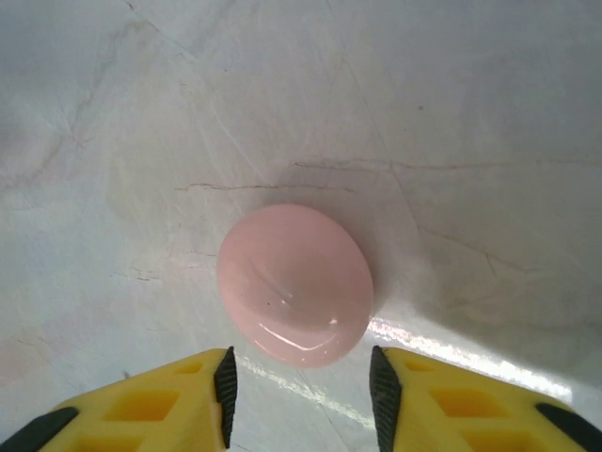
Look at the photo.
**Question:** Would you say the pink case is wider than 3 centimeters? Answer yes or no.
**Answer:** Yes

